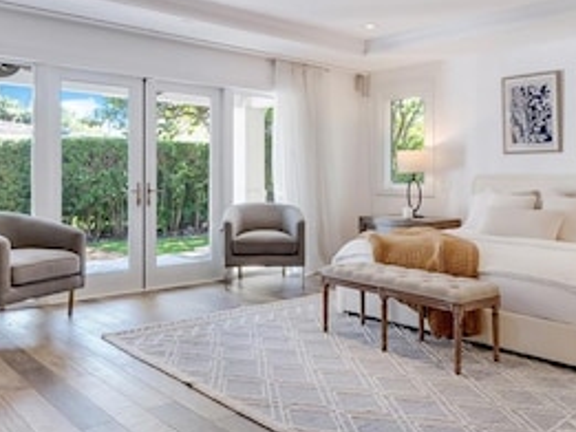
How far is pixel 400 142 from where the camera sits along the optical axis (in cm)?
675

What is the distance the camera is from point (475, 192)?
229 inches

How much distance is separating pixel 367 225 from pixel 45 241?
338cm

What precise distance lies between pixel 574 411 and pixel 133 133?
158 inches

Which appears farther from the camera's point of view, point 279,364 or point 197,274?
point 197,274

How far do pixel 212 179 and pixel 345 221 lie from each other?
1.69 m

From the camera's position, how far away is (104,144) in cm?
515

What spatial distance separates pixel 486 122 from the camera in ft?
19.3

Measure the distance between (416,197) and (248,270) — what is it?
1.99 metres

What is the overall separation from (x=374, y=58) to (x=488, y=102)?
1.22 meters

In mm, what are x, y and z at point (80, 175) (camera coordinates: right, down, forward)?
(-1752, -358, 5009)

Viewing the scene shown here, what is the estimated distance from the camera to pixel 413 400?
9.52 feet

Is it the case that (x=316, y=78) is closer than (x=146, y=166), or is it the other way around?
(x=146, y=166)

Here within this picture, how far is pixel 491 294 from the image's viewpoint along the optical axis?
339cm

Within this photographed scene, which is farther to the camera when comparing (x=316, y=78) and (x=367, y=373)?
(x=316, y=78)

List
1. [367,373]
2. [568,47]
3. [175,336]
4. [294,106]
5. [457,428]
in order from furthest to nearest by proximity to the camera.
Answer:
[294,106], [568,47], [175,336], [367,373], [457,428]

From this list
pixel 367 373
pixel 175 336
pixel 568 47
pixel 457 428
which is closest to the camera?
pixel 457 428

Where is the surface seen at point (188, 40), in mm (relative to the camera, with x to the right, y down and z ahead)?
(-912, -1615, 5355)

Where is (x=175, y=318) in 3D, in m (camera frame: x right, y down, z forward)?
(-0.83, 0.73, 4.43)

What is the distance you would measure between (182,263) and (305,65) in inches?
97.0

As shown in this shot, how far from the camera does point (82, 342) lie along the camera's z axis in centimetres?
382

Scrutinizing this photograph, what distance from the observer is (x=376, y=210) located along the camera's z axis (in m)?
7.00

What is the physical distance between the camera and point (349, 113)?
6.86 metres
